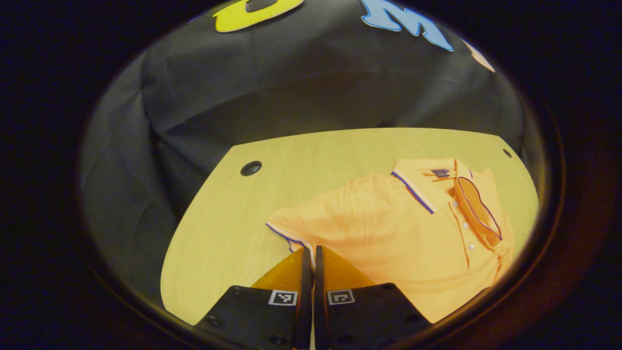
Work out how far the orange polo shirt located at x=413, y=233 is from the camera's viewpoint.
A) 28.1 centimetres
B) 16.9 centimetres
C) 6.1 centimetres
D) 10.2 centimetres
B)
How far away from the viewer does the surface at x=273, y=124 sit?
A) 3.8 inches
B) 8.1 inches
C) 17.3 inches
C)
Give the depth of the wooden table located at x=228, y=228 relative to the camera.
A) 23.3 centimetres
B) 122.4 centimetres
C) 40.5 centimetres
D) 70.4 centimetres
A)
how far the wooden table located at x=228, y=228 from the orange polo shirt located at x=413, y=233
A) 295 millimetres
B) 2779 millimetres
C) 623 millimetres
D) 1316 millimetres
A)
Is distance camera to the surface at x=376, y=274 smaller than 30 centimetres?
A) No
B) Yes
B)
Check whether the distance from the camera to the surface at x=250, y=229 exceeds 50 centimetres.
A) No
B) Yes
A)
